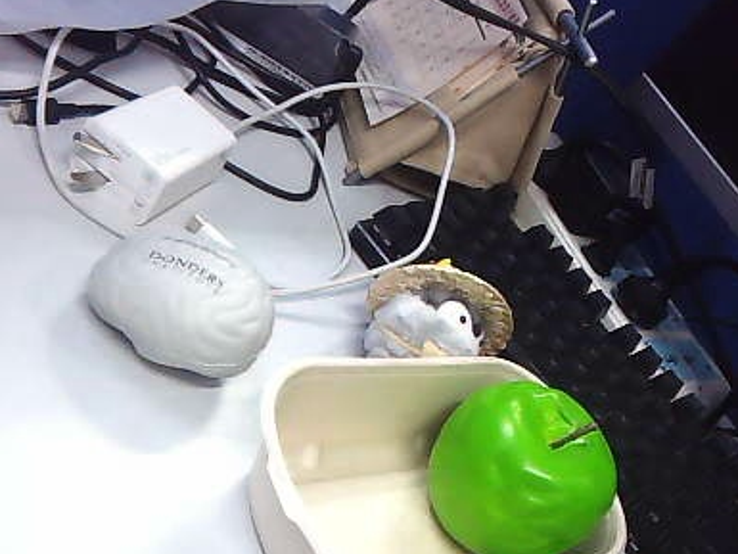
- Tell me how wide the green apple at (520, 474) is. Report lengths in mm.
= 80
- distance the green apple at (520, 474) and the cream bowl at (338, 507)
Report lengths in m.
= 0.079
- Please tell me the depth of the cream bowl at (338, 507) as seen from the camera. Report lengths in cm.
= 37.6
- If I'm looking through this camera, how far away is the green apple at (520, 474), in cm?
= 36.2
